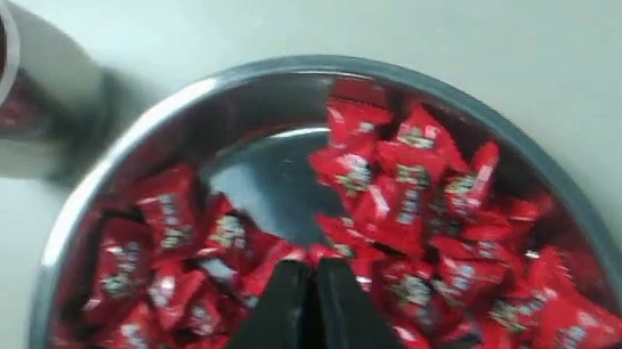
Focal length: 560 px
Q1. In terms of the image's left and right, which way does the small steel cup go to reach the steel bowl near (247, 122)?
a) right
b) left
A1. a

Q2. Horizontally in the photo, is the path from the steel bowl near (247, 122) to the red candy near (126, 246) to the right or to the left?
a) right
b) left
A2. b

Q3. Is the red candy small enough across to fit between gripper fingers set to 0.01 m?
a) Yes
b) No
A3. b

